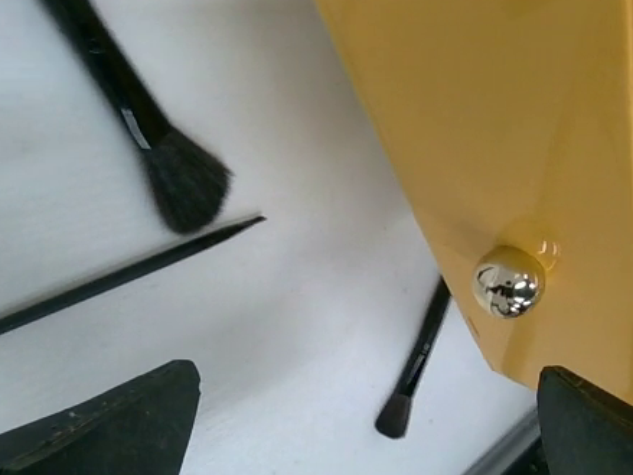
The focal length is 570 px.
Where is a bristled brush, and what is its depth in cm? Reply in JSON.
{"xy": [191, 179], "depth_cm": 22.3}
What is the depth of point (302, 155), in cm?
27.1
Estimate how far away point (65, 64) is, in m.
0.18
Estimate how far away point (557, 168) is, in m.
0.14
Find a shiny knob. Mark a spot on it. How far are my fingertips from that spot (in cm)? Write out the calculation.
Where the fingertips would meet: at (364, 375), depth ≈ 14.9 cm
Shiny knob: at (508, 283), depth ≈ 17.5 cm
Ahead = object depth - fingertip depth = 17.5 - 14.9 = 2.6 cm
Right of the fingertips ≈ 4.3 cm
Down from the fingertips ≈ -2.5 cm
Distance = √(ahead² + right² + down²) = √(2.6² + 4.3² + (-2.5)²) = 5.6 cm
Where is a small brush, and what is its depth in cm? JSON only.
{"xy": [392, 423], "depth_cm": 39.4}
